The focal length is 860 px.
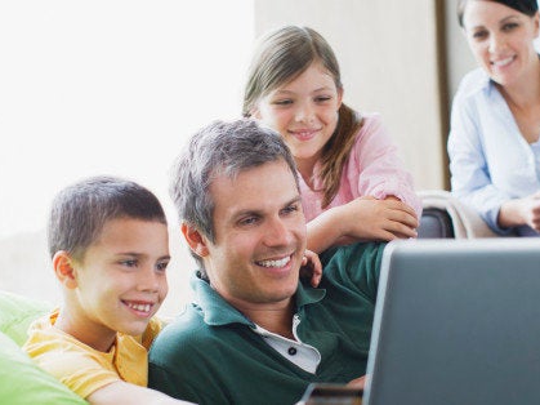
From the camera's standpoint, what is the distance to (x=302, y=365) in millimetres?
1275

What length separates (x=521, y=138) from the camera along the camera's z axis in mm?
2313

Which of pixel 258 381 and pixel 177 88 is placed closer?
pixel 258 381

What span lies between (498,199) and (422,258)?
1617mm

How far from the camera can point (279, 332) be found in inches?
53.2

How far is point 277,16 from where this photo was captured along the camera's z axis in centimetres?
376

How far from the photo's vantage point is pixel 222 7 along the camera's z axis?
3576 millimetres

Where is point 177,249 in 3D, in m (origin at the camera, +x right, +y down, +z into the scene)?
(-0.35, 0.18, 3.28)

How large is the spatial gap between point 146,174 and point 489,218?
4.48ft

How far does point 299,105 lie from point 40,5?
1.50 m

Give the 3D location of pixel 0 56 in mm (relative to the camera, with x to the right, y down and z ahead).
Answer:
(-867, -472, 2820)

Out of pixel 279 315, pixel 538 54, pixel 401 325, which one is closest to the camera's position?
pixel 401 325

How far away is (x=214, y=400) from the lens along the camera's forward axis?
47.6 inches

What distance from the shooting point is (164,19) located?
329 centimetres

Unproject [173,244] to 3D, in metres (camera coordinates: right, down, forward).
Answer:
(-0.36, 0.16, 3.27)

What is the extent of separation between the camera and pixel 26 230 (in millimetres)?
2927

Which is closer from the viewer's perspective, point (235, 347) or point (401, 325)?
point (401, 325)

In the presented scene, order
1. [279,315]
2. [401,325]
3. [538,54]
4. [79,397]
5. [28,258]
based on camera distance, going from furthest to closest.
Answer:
1. [28,258]
2. [538,54]
3. [279,315]
4. [79,397]
5. [401,325]

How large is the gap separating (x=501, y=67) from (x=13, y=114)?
156 cm

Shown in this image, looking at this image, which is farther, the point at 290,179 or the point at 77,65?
the point at 77,65

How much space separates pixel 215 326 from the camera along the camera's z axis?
49.9 inches

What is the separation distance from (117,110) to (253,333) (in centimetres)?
199

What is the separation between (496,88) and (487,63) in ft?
0.29
